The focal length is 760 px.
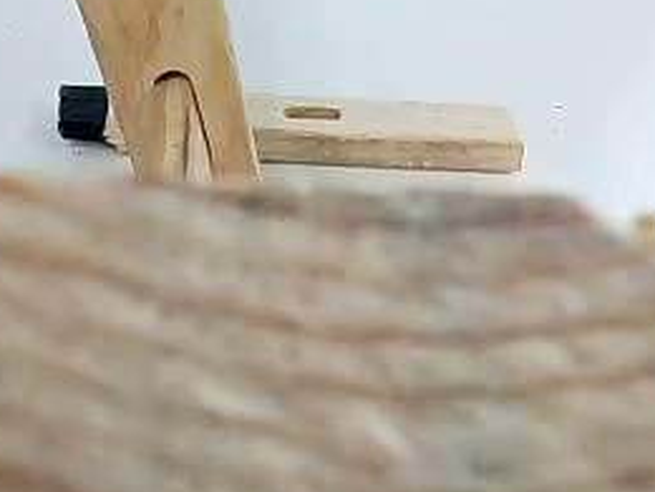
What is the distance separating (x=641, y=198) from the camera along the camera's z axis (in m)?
0.44

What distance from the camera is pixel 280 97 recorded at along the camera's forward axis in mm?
452

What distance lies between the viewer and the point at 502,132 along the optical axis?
437mm

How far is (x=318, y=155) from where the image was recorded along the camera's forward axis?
1.375 feet

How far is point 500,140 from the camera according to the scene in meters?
0.43

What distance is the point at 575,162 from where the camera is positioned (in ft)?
1.48
